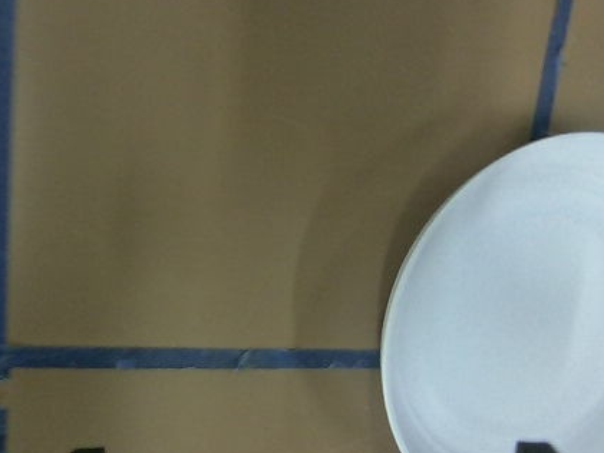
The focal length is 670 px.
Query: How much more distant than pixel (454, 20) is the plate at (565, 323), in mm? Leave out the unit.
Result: 65
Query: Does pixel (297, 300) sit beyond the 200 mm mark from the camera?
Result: yes
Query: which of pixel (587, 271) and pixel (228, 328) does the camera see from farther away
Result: pixel (587, 271)
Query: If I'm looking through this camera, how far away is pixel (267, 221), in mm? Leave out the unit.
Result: 313
